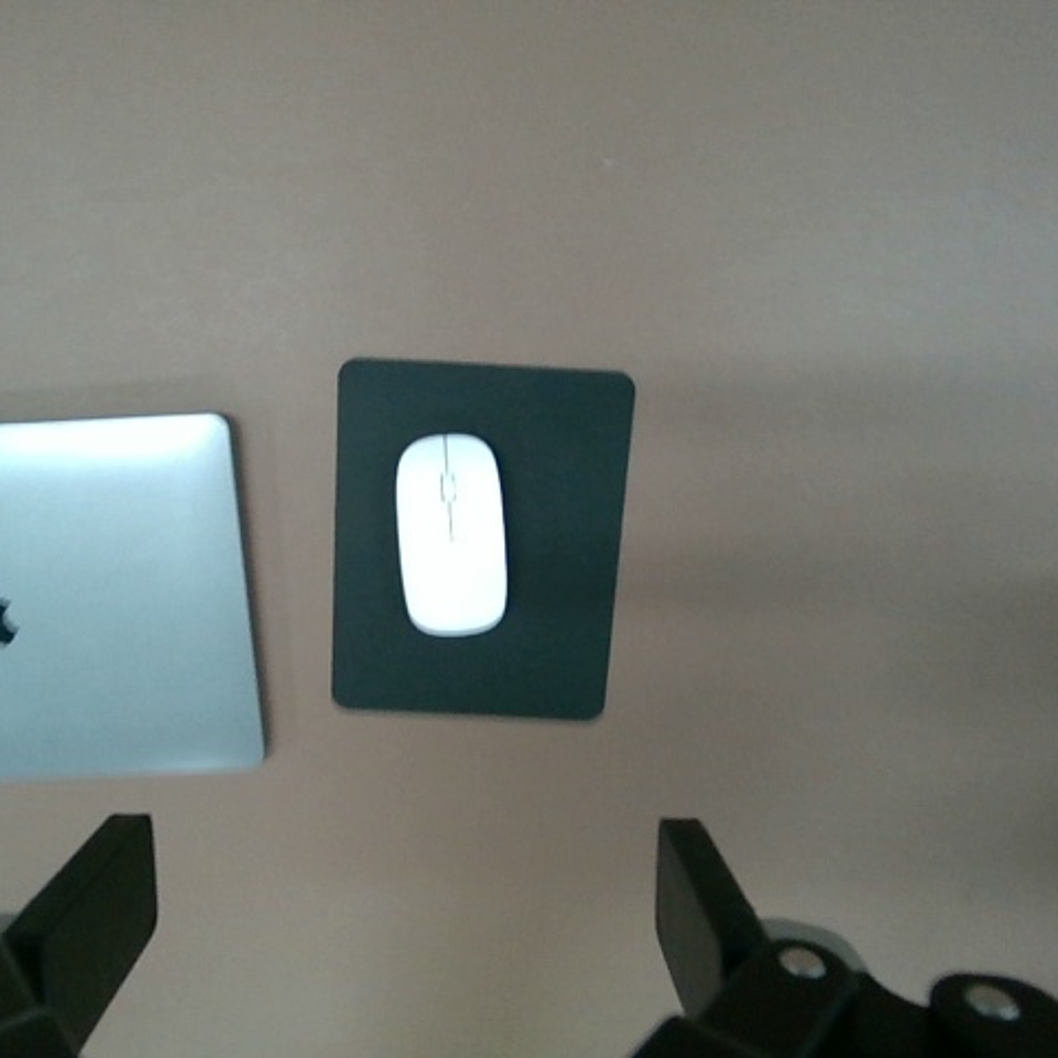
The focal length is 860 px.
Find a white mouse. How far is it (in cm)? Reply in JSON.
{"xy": [448, 479], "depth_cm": 46.1}
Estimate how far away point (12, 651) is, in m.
0.497
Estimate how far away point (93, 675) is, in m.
0.501
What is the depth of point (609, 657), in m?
0.512
